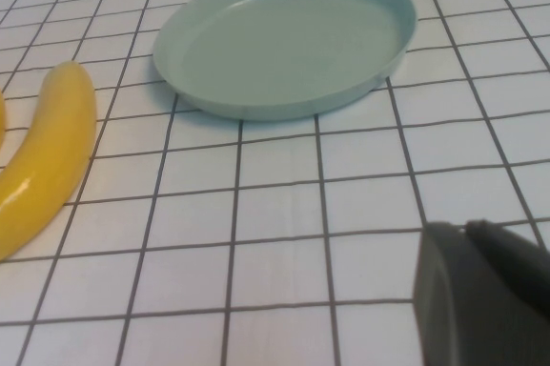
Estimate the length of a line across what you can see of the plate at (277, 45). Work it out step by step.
Real span ≈ 20.6 cm
Edges: (153, 60), (414, 28)
Apparent span = √((414 - 153)² + (60 - 28)²) = 263 px
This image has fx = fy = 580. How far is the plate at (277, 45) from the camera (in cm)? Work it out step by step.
Depth = focal length · real span / apparent span = 580 · 20.6 / 263 = 45.4 cm
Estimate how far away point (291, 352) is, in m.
0.27
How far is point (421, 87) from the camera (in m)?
0.41
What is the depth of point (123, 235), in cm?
34.9
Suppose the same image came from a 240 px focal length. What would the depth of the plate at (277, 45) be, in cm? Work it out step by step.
Depth = focal length · real span / apparent span = 240 · 20.6 / 263 = 18.8 cm
